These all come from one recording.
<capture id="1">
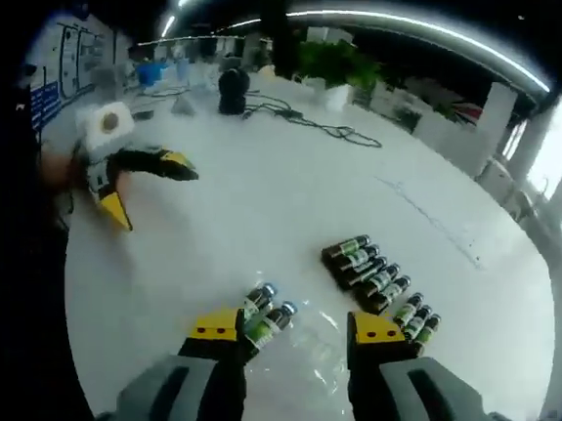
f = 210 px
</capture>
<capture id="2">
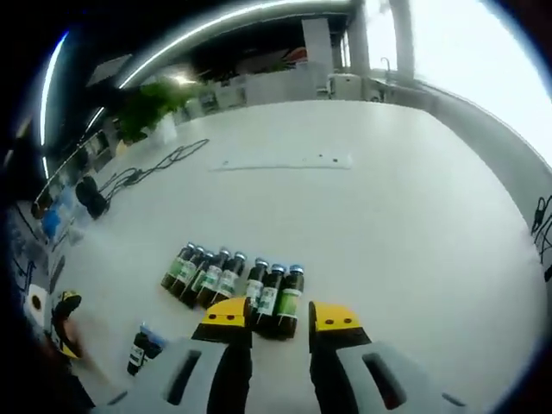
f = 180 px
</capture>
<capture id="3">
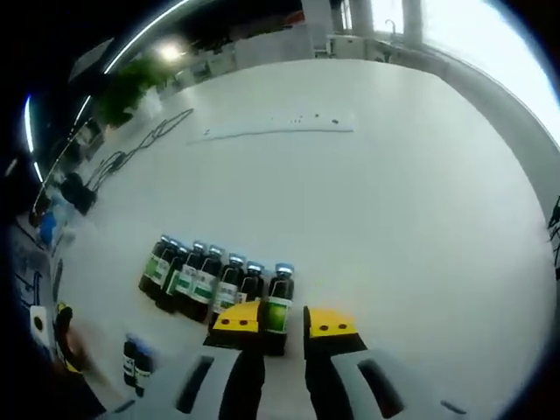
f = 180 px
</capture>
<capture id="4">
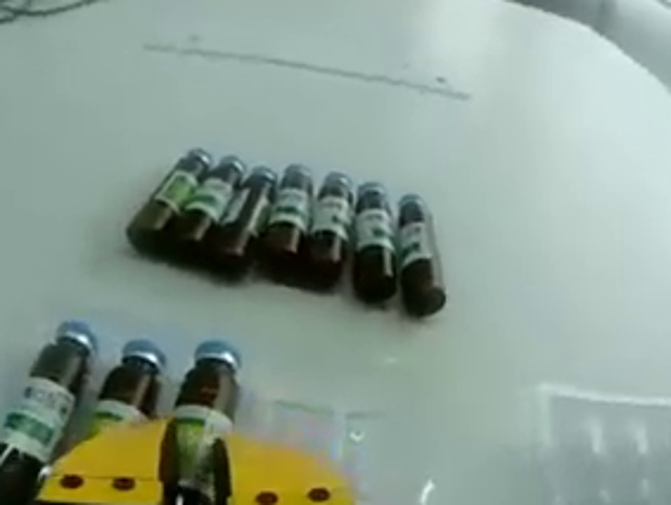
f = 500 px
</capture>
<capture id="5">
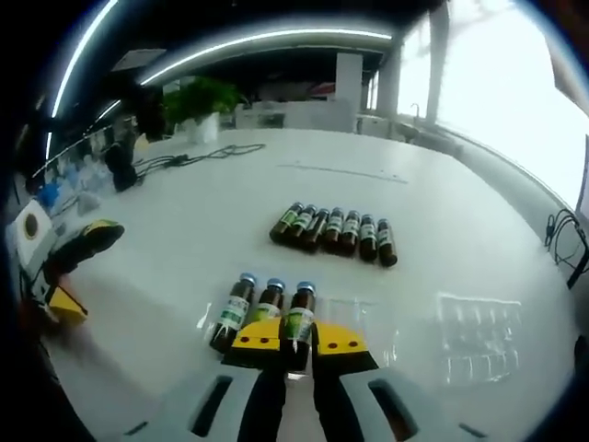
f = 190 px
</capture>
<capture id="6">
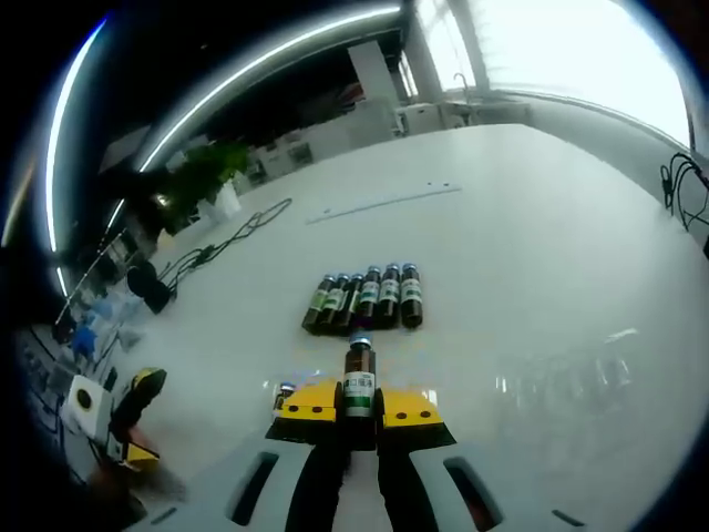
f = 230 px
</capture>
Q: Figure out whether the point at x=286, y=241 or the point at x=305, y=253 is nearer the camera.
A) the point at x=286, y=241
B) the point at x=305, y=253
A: B)
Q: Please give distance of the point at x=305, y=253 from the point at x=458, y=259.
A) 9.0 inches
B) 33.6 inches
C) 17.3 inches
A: A)
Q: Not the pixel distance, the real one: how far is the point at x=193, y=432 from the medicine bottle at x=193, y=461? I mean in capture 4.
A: 0.3 inches
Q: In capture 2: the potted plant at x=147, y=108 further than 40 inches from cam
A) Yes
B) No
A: B)
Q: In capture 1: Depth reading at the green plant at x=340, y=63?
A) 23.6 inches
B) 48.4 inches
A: A)
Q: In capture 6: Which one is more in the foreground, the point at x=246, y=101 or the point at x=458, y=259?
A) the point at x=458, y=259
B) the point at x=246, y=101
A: A)
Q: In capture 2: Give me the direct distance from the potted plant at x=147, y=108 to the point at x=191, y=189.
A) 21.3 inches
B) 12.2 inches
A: A)
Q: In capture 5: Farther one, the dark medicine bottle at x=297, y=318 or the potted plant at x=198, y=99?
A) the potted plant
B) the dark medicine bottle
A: A)
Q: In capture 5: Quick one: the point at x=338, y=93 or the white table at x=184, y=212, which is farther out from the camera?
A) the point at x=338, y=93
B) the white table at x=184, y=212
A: A)
